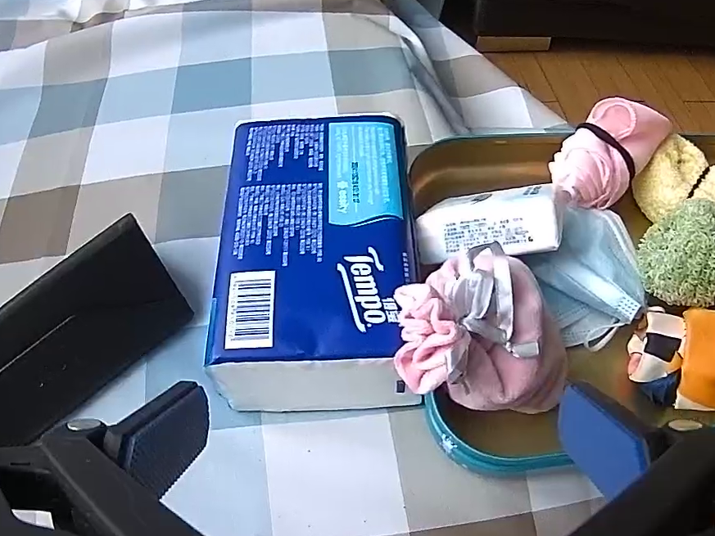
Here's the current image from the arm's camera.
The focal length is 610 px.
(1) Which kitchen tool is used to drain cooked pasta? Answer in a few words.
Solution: A colander
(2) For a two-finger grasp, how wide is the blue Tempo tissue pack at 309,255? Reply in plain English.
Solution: Approximately 92 mm.
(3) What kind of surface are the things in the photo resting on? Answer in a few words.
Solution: A checked cloth
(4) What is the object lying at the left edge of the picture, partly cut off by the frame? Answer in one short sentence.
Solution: It is a black case with an angular shape.
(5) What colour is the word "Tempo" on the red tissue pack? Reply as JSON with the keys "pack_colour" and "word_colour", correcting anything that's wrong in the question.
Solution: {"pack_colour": "blue", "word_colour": "white"}
